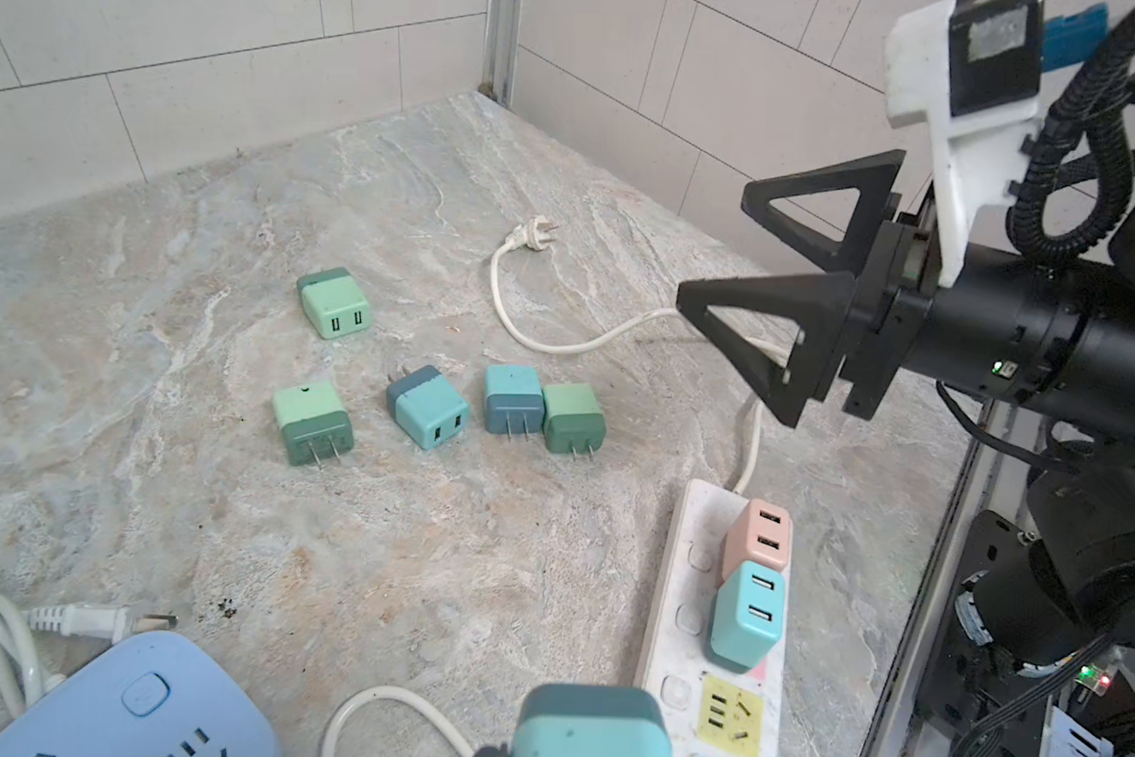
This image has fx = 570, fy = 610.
If the white power strip at 718,705 is nudged a bit to the right in the camera view, does the horizontal gap between it and the blue square socket block at 427,405 shrink?
=> no
Where, right or left, would the teal plug at 747,626 be in a left-right mirrored copy of the picture?
=> left
If the blue square socket block at 427,405 tows the teal plug at 747,626 behind it, which way is the pair heading in the image, left or right?
=> left
If this picture were rotated 90 degrees clockwise, which of the blue square socket block at 427,405 or the teal plug at 747,626 would be further left?
=> the teal plug
